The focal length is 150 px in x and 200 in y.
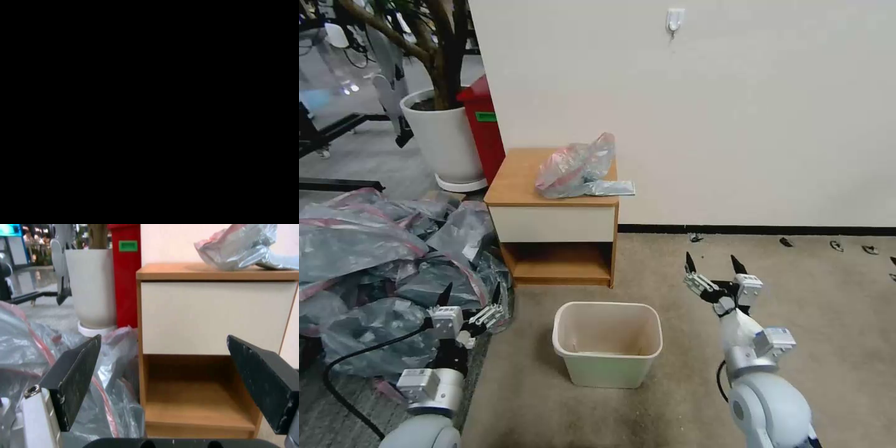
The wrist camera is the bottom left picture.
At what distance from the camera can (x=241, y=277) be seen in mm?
345

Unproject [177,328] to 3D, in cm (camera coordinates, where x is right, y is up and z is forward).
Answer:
(7.3, 1.8, 39.6)

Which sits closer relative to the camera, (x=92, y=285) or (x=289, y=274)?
(x=289, y=274)

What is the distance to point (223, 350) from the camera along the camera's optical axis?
0.408m

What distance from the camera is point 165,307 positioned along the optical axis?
0.382 m

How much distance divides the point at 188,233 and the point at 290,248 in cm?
43.5

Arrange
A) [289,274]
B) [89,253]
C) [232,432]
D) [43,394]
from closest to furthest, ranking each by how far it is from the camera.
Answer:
[43,394] → [289,274] → [232,432] → [89,253]

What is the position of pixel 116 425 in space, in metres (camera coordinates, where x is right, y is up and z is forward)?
(-0.075, -0.155, 0.355)

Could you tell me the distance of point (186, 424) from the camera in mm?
511

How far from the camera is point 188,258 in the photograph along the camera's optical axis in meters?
0.679

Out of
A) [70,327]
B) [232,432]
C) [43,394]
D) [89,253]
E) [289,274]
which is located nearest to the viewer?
[43,394]

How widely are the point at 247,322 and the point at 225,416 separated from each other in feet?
0.919

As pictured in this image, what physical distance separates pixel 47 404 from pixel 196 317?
36.2 cm

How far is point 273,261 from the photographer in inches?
14.12

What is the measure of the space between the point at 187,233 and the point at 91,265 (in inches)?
22.55

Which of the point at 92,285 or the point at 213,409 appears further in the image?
the point at 92,285

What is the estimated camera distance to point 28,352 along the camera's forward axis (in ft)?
1.220

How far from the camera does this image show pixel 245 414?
1.748 ft

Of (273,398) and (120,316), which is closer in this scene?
(273,398)

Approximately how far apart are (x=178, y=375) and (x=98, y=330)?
0.622m

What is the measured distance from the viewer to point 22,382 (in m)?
0.379

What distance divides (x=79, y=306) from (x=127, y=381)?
63.2 cm

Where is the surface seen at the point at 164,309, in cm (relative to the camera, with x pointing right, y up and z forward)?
(3.8, 5.2, 38.4)
